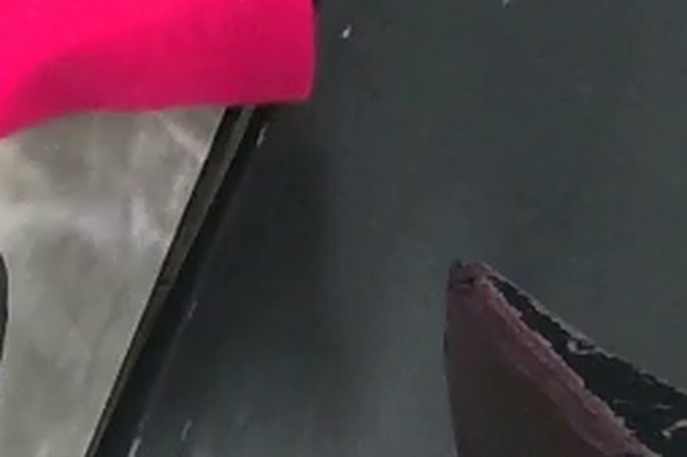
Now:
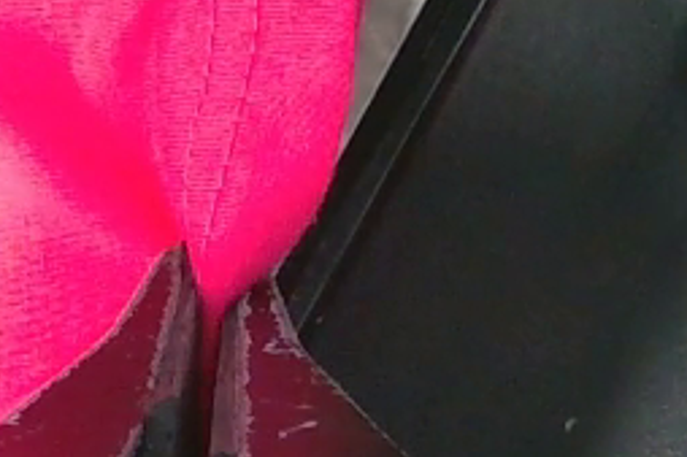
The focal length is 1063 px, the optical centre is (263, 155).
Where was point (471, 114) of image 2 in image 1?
out of view
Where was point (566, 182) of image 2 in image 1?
out of view
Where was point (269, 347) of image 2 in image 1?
on the gripper
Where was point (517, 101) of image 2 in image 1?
out of view
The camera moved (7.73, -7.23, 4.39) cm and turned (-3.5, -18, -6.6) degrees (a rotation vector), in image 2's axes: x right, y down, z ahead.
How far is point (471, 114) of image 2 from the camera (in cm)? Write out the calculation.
Same point in image 1: out of view, so can't triangulate
Estimated depth ≈ 14.9 cm
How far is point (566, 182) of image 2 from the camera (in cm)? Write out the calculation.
Same point in image 1: out of view, so can't triangulate
Estimated depth ≈ 14.7 cm
